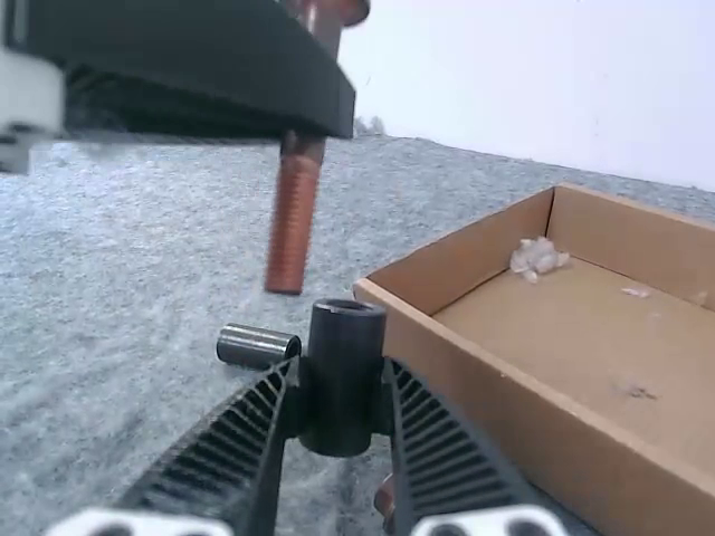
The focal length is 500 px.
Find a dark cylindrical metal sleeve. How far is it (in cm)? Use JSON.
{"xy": [257, 348], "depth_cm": 20.7}
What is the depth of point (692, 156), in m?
0.339
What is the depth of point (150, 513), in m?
0.074
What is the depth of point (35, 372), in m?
0.222
